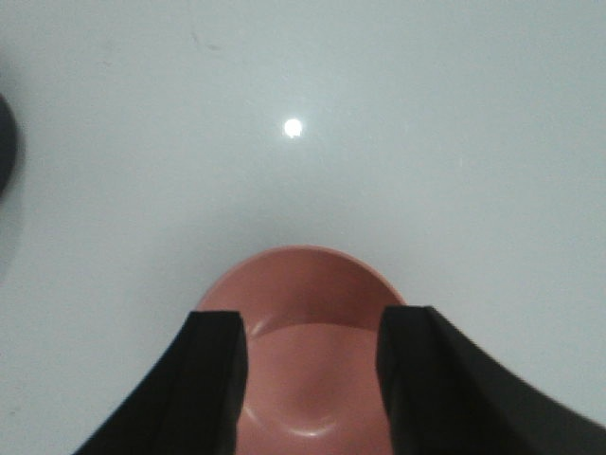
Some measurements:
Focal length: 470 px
(1) Less than 47 cm between the lens and the spot at (98, 168)?
Solution: Yes
(2) How far is the spot at (158, 411) away from the spot at (98, 168)?
Solution: ~33.1 cm
(3) Looking at this photo, what's the depth of the spot at (59, 240)?
Solution: Maybe 35.1 cm.
(4) Kindly provide the distance between the spot at (59, 240) and the spot at (140, 67).
Solution: The distance is about 16.0 cm.
(5) ok so the spot at (140, 67) and the spot at (326, 439), which one is further away from the camera in this shot
Solution: The spot at (140, 67), it's more distant.
